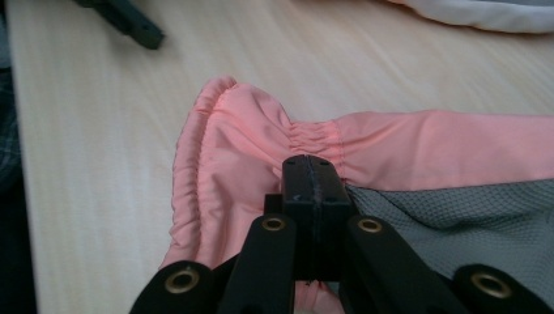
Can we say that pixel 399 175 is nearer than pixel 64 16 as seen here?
Yes

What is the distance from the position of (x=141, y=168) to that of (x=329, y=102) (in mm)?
116

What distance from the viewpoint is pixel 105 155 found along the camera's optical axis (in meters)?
0.166

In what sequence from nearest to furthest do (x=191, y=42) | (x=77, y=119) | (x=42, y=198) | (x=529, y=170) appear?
1. (x=529, y=170)
2. (x=42, y=198)
3. (x=77, y=119)
4. (x=191, y=42)

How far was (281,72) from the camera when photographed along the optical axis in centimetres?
18.4

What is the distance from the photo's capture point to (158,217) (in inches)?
5.81

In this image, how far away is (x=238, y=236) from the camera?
12.0 centimetres

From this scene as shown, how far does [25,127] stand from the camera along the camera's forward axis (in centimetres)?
17.8

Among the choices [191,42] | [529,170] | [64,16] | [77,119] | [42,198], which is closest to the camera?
[529,170]

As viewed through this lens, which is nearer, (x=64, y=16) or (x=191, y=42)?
(x=191, y=42)

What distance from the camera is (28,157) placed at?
16.8cm

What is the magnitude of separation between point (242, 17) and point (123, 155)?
12.7 cm

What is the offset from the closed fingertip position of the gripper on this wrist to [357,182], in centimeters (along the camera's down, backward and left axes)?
(0.6, -2.7, -3.1)

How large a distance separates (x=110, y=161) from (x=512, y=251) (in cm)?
20.1

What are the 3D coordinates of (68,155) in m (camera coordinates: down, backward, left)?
(-0.001, -0.167, 0.123)

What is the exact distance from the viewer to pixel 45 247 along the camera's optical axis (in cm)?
14.5

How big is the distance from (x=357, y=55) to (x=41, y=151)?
8.10 inches

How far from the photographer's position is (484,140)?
5.49 inches

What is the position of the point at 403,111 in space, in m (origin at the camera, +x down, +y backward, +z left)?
(-0.027, -0.167, -0.075)

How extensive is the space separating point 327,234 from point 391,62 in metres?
0.148

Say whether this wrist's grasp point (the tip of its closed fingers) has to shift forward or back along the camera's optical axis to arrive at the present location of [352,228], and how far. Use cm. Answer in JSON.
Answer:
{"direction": "back", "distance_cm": 4.2}

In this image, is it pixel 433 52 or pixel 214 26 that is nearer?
pixel 433 52

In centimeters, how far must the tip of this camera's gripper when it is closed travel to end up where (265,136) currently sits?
3.7

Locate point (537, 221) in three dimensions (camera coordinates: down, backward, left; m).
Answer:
(0.027, -0.119, -0.110)

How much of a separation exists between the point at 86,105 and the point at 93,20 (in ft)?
0.269

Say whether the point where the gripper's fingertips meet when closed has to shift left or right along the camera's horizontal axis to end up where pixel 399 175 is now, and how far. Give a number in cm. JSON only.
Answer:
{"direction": "right", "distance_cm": 4.9}

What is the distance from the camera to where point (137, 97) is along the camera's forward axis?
0.182 meters
